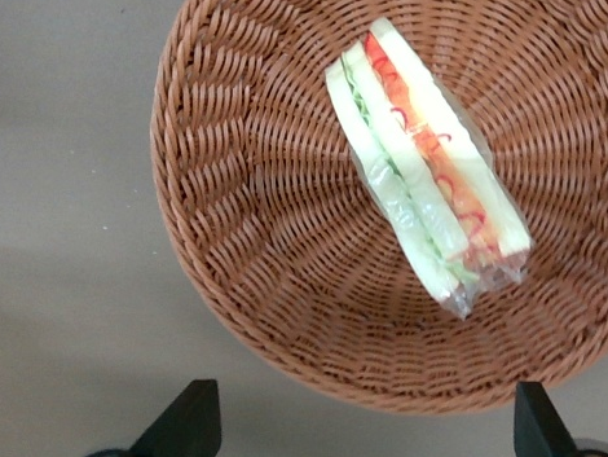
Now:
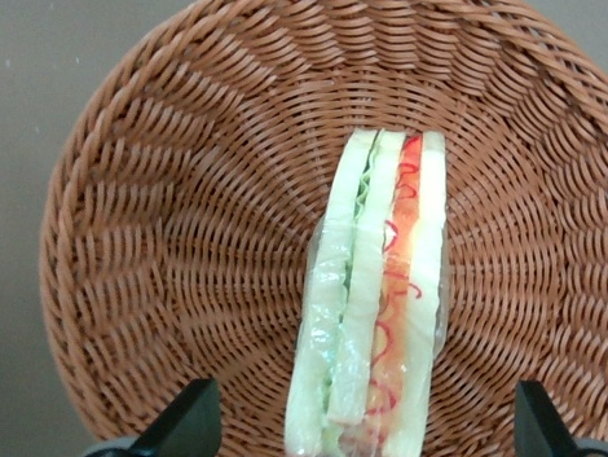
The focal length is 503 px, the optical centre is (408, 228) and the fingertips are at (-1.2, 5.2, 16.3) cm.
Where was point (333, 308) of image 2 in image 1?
[397, 193]
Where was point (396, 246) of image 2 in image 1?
[409, 120]
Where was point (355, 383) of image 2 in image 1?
[446, 225]
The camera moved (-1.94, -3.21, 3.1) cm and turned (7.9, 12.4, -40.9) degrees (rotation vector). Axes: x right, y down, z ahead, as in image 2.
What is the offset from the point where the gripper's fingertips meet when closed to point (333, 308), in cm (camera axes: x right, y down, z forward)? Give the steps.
In image 1: (397, 193)
Lens distortion: small
Without the rotation = (397, 193) rotated by (-7.9, -12.4, 40.9) degrees = (297, 220)
Shift in y = 220 − 308 = -88 px
Pixels from centre = 220 − 228 = -8 px
Depth = (focal length × move down − pixels from centre × move ahead) / shift = (503 × (-3.21) − (-8) × 3.1) / (-88) = (-1614.63 − (-24.8)) / (-88) = -1589.83 / (-88) = 18.1 cm
Right of the camera = (x − centre x) × depth / focal length = (333 − 408) × 18.1 / 503 = -2.7 cm
Down from the camera = (y − centre y) × depth / focal length = (308 − 228) × 18.1 / 503 = 2.9 cm
From the fingertips = (right, down, depth) − fingertips = (-2.7, 2.9, 18.1) − (-1.2, 5.2, 16.3) = (-1.5, -2.3, 1.8) cm
If I closed now, would that point be between the fingertips? no
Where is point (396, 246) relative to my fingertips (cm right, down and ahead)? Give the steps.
In image 1: (409, 120)
Lens distortion: small
Without the rotation = (409, 120) rotated by (-7.9, -12.4, 40.9) degrees = (355, 174)
Shift in y = 174 − 246 = -72 px
Pixels from centre = 174 − 228 = -54 px
Depth = (focal length × move down − pixels from centre × move ahead) / shift = (503 × (-3.21) − (-54) × 3.1) / (-72) = (-1614.63 − (-167.4)) / (-72) = -1447.23 / (-72) = 20.1 cm
Right of the camera = (x − centre x) × depth / focal length = (396 − 408) × 20.1 / 503 = -0.5 cm
Down from the camera = (y − centre y) × depth / focal length = (246 − 228) × 20.1 / 503 = 0.7 cm
From the fingertips = (right, down, depth) − fingertips = (-0.5, 0.7, 20.1) − (-1.2, 5.2, 16.3) = (0.7, -4.5, 3.8) cm
If I closed now, would that point be between the fingertips? no
